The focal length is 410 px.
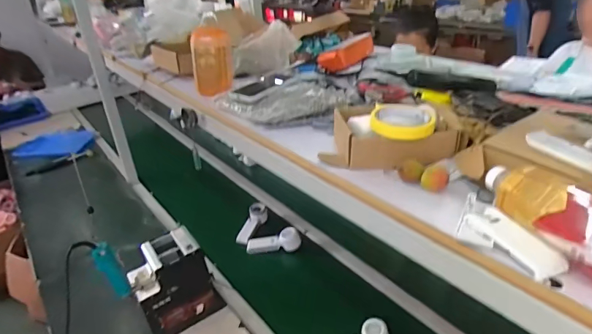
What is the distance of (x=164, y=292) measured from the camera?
99.3cm

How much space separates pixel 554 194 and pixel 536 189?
20mm

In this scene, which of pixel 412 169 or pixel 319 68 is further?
pixel 319 68

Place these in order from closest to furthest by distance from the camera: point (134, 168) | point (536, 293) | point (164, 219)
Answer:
point (536, 293)
point (164, 219)
point (134, 168)

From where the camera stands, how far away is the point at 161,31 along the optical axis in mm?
1271

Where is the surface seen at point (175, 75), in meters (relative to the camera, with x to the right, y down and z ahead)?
(-0.324, -0.245, 1.102)

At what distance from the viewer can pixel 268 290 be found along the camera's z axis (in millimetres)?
1431

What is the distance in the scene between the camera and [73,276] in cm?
86.2

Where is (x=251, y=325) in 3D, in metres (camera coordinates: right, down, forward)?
(-0.112, 0.395, 1.019)

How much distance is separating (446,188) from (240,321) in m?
0.684

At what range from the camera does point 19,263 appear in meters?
1.606

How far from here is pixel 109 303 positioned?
3.140 ft

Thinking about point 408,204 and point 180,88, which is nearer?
point 408,204

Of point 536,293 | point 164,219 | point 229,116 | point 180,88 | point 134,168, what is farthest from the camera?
point 134,168

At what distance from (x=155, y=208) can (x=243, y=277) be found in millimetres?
424

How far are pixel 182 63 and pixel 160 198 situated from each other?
0.728 metres

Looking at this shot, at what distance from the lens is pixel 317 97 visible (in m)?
0.794

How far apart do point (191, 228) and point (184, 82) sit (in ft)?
2.118

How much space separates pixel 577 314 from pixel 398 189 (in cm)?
26.3

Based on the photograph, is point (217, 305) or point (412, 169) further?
point (217, 305)

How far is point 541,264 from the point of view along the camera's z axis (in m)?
0.393

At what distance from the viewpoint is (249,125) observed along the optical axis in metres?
0.792

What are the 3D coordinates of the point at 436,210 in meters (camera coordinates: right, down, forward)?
(0.192, 0.059, 0.558)
